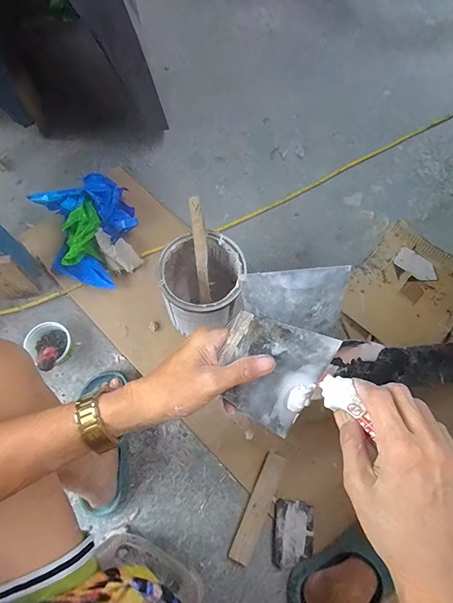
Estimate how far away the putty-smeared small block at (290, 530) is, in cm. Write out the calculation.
Opposite edges: (293, 500), (290, 569)
Physical size ≈ 13.2 cm
Apparent size = sqrt((293 - 290)^2 + (569 - 500)^2) = 69 px
Focal length ≈ 360 px
Distance from the camera = focal length * physical size / apparent size = 360 * 13.2 / 69 = 68.9 cm
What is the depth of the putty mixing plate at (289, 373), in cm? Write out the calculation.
Opposite edges: (311, 331), (255, 422)
Physical size ≈ 9.7 cm
Apparent size = sqrt((311 - 255)^2 + (422 - 331)^2) = 107 px
Distance from the camera = focal length * physical size / apparent size = 360 * 9.7 / 107 = 32.6 cm
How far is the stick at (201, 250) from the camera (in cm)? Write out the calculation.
Opposite edges: (194, 196), (207, 303)
Physical size ≈ 20.8 cm
Apparent size = sqrt((207 - 194)^2 + (303 - 196)^2) = 108 px
Distance from the camera = focal length * physical size / apparent size = 360 * 20.8 / 108 = 69.3 cm
